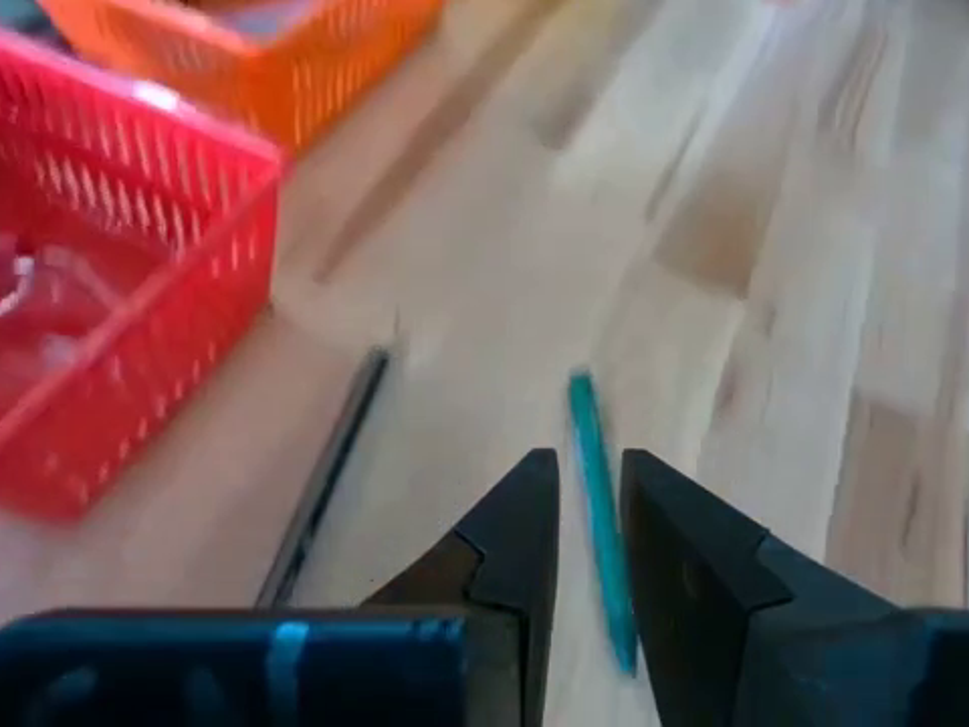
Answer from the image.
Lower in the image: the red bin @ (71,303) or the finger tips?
The finger tips are lower in the image.
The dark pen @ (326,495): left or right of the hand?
I'm going with left.
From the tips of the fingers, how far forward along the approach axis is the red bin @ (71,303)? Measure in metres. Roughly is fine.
I'd say 0.10 m.
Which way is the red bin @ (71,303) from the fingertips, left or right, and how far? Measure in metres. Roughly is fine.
My estimate is 0.15 m to the left.
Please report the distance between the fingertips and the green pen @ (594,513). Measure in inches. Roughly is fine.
3 in from the fingertips.
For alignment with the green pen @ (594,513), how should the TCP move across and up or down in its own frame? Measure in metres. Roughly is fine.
It's 0.01 m to the right and 0.05 m down in the gripper's frame.
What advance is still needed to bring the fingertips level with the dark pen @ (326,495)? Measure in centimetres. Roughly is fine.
Around 6 cm forward.
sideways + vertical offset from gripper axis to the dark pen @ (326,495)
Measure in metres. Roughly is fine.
The sideways and vertical offset from the gripper's axis to the dark pen @ (326,495) is 0.07 m to the left and 0.04 m down.
